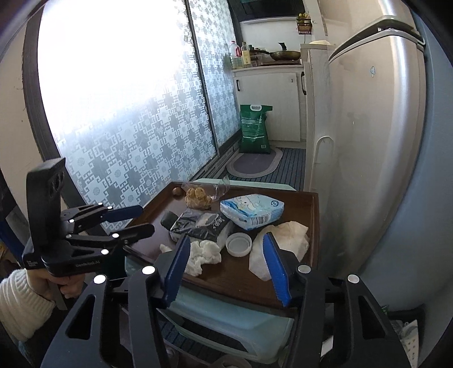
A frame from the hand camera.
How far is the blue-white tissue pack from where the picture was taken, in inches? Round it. 8 inches.
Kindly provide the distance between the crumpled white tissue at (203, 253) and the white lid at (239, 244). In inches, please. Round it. 2 inches.
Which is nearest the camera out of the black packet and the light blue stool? The light blue stool.
